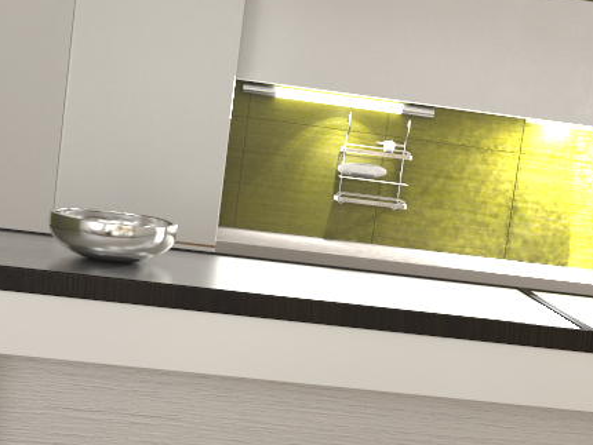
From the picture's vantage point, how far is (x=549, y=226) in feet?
15.3

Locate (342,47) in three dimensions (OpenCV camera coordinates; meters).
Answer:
(0.16, -0.60, 4.20)

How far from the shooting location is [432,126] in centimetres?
460

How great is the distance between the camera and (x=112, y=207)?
4.07 meters

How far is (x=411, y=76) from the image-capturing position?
167 inches

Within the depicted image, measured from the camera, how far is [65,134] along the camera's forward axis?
4031mm

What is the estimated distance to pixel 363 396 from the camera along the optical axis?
303 cm

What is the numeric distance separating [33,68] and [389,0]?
3.96 ft

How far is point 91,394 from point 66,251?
37cm

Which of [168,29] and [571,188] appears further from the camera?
[571,188]

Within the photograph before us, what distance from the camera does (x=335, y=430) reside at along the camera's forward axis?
3.03 m

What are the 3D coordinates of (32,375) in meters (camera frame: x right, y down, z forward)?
(-0.63, 0.37, 2.95)

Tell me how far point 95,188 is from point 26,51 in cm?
48

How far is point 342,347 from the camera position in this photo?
2801mm

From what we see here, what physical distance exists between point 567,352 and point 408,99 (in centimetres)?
159

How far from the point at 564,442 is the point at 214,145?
160cm

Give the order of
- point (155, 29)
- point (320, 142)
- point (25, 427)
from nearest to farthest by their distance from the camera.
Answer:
1. point (25, 427)
2. point (155, 29)
3. point (320, 142)

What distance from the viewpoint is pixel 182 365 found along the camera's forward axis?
2774mm

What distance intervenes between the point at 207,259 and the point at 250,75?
1.10 metres

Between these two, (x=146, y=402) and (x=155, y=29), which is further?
(x=155, y=29)

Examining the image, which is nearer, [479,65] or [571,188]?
[479,65]

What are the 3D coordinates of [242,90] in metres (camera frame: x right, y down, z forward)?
(-0.20, -0.48, 4.52)

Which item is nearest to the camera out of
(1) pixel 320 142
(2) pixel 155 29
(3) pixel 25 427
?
(3) pixel 25 427
